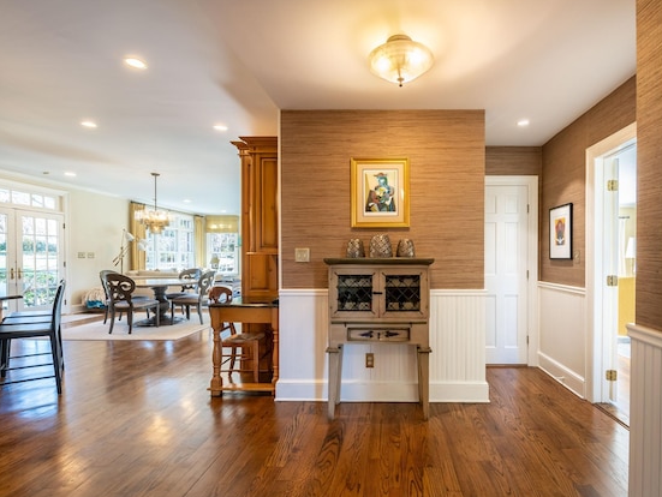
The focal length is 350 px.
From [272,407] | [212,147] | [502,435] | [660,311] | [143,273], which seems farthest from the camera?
[143,273]

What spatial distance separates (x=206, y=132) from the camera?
4.25 meters

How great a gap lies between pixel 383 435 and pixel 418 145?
2.24 meters

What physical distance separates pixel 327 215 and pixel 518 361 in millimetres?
2752

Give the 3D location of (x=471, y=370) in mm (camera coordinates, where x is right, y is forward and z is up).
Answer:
(1181, 2870, -1025)

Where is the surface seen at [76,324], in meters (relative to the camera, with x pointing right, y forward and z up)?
(-4.52, 6.34, -1.37)

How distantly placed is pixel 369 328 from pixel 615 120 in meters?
2.46

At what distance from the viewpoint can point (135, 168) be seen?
6.01m

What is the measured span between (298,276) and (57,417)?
6.95ft

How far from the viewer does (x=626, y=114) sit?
2.53 metres

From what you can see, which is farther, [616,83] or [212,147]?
[212,147]

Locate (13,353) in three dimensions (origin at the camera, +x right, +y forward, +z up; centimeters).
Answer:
(-392, 442, -131)

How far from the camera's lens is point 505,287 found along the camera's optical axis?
3833 mm

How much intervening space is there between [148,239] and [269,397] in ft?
26.4

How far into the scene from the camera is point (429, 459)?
2046 millimetres

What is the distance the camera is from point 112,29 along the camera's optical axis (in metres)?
2.27

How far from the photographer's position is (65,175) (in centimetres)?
651

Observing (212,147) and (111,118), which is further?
(212,147)

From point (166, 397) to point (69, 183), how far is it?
20.0 ft

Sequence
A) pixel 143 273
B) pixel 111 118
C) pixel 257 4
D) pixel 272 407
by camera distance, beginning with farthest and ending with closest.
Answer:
pixel 143 273, pixel 111 118, pixel 272 407, pixel 257 4

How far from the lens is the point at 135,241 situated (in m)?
8.80

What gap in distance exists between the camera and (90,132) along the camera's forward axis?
4.24 meters
